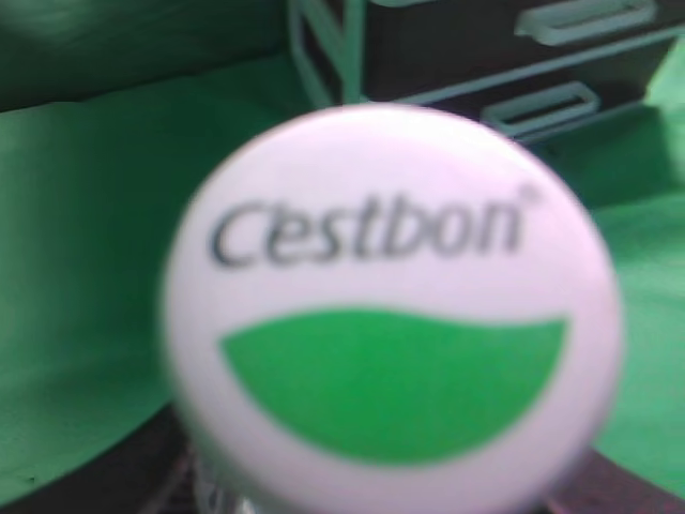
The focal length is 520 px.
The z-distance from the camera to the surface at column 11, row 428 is three hundred fifty-five millimetres.
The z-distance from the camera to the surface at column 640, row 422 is three hundred thirty-one millimetres.
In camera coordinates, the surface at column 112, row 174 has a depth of four hundred ninety-seven millimetres.
